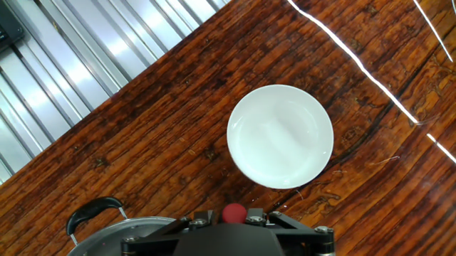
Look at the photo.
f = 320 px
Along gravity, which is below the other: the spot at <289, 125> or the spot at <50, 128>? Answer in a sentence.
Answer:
The spot at <50, 128> is lower.
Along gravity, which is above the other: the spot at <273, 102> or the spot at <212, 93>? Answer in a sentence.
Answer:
The spot at <273, 102> is higher.
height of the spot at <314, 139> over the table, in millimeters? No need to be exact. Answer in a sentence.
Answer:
It's 36mm up.
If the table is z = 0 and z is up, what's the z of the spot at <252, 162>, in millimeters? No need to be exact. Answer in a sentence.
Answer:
It's 21mm up.
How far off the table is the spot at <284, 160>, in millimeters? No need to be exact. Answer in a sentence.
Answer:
It's 17mm up.
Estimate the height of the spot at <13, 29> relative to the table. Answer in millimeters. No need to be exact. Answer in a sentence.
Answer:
Its height is 19mm.
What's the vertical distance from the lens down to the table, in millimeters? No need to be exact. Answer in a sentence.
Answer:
It's 530mm up.
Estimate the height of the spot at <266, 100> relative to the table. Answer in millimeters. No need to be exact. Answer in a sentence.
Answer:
Its height is 47mm.
